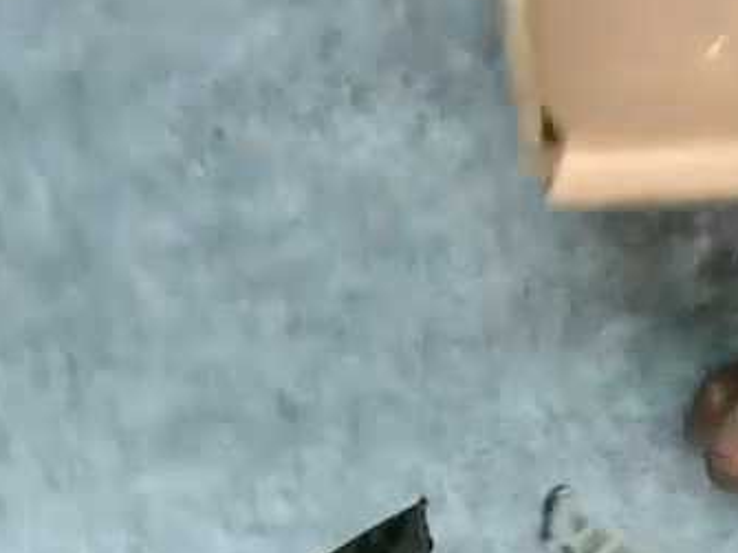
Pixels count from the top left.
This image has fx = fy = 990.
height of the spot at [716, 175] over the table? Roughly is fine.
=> Roughly 52 millimeters.
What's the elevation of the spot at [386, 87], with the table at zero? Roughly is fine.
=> Roughly 0 millimeters.
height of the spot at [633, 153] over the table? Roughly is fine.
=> Roughly 52 millimeters.
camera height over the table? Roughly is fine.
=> Roughly 139 millimeters.
